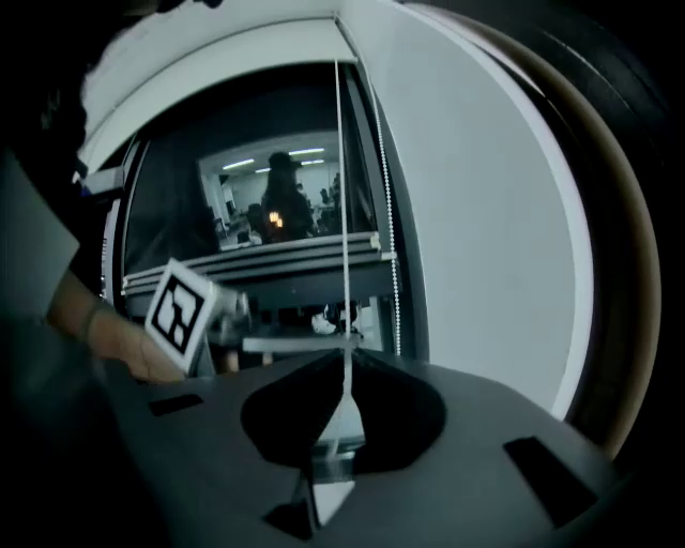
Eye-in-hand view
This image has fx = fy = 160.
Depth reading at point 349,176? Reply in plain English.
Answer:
I'd say 34.2 centimetres.
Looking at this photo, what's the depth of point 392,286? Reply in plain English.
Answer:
I'd say 32.7 centimetres.
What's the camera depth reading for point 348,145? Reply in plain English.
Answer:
Around 34.6 centimetres.
